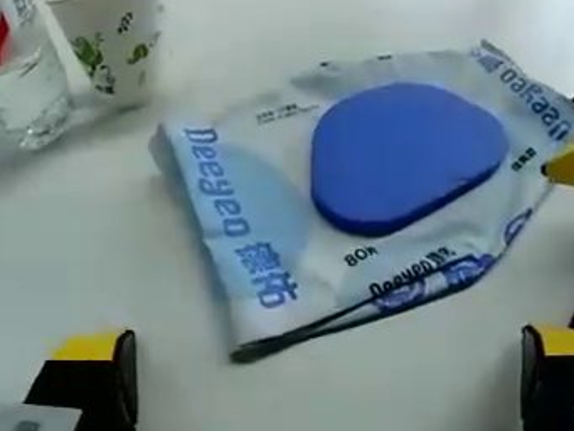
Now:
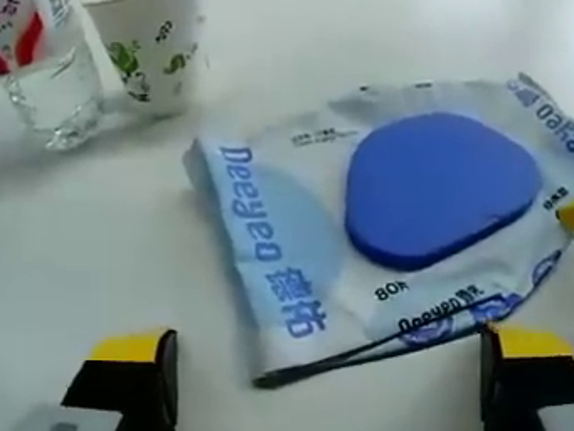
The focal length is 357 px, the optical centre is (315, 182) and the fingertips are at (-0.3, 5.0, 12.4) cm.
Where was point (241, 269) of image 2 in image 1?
[210, 245]
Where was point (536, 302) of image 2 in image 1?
[509, 261]
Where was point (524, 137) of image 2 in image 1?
[489, 101]
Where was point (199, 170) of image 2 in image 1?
[165, 155]
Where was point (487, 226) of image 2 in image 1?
[454, 189]
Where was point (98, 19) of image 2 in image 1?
[61, 16]
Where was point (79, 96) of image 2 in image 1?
[48, 94]
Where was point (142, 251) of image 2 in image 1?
[114, 239]
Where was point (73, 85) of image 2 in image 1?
[41, 83]
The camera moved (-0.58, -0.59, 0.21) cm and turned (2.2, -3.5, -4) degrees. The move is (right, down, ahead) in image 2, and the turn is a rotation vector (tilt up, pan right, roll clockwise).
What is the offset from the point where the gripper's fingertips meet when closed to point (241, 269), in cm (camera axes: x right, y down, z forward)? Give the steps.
Same point in image 1: (210, 245)
Lens distortion: small
With the camera's turn undone = (210, 245) rotated by (-2.2, 3.5, 4) degrees = (228, 251)
Shift in y = 251 - 269 = -18 px
Pixels from centre = 251 - 182 = 69 px
Depth = (focal length * move down - pixels from centre * move ahead) / shift = (357 * (-0.59) - 69 * 0.21) / (-18) = (-210.63 - 14.49) / (-18) = -225.12 / (-18) = 12.5 cm
Right of the camera ≈ -2.7 cm
Down from the camera ≈ 3.2 cm
Offset = (right, down, depth) - fingertips = (-2.7, 3.2, 12.5) - (-0.3, 5.0, 12.4) = (-2.4, -1.8, 0.1) cm
Between the fingers? no
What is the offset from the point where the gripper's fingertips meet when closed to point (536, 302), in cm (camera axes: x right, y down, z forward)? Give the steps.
Same point in image 1: (509, 261)
Lens distortion: too large to triangulate
Depth by eye ≈ 13.1 cm
Right of the camera ≈ 9.9 cm
Down from the camera ≈ 5.4 cm
Offset = (right, down, depth) - fingertips = (9.9, 5.4, 13.1) - (-0.3, 5.0, 12.4) = (10.2, 0.4, 0.7) cm
Between the fingers? no
